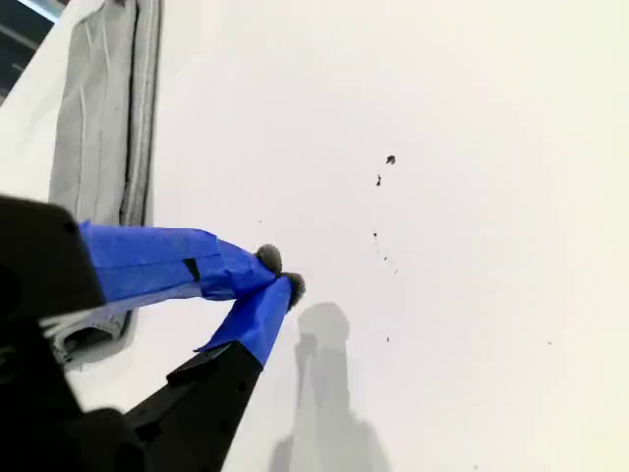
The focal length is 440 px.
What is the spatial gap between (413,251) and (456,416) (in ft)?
0.160

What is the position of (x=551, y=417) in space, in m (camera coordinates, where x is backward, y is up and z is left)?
(-0.105, -0.043, -0.055)

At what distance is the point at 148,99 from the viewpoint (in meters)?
0.289

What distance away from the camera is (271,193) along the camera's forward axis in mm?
190

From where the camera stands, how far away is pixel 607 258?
4.24 inches

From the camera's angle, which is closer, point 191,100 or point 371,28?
point 371,28

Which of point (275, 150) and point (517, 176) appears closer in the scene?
point (517, 176)

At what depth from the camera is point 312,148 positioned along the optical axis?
18.4 centimetres

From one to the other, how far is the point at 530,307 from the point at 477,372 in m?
0.022

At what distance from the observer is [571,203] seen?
117 millimetres

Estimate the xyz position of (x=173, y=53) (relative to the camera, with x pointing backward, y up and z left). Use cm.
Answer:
(-29.3, 11.9, 9.5)

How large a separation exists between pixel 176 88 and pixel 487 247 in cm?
22.2

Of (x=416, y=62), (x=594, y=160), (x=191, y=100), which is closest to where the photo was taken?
(x=594, y=160)

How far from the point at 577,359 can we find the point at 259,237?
12.1cm

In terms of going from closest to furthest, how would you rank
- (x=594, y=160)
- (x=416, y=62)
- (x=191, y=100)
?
(x=594, y=160) < (x=416, y=62) < (x=191, y=100)

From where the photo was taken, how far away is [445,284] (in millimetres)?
130

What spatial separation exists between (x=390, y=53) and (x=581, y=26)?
0.066 metres

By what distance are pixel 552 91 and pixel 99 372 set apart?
0.229 metres

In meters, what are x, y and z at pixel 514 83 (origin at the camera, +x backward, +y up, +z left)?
(-0.137, 0.047, -0.060)

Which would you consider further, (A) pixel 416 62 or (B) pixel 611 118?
(A) pixel 416 62

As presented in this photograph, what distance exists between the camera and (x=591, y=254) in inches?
4.33

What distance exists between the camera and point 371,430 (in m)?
0.130

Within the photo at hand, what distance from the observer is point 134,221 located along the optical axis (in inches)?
9.76
